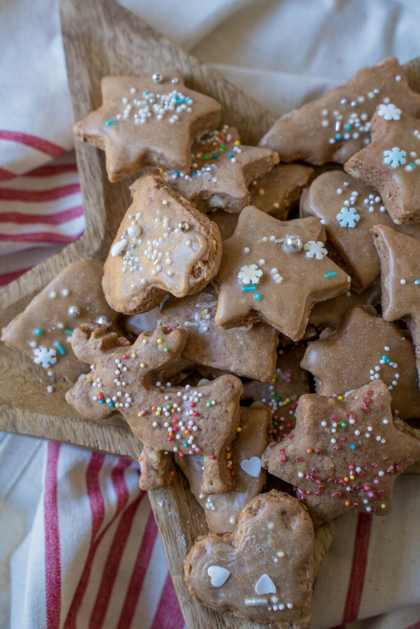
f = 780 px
Operator: Depth of the star-shaped cookie at (147, 123) from the viewer?
Robot: 10.9 in.
Operator: please estimate depth for the glazed cookie at (157, 402)
Robot: 10.3 in.
Operator: Is the gap between the camera and the point at (178, 122) smaller than 20 in? (Y/N)
Robot: Y.
Operator: Distance, the glazed cookie at (157, 402) to the star-shaped cookie at (147, 123)?
Robot: 3.9 in.
Operator: How far is the point at (291, 380) from me, looking through this camera?
Robot: 10.9 in.
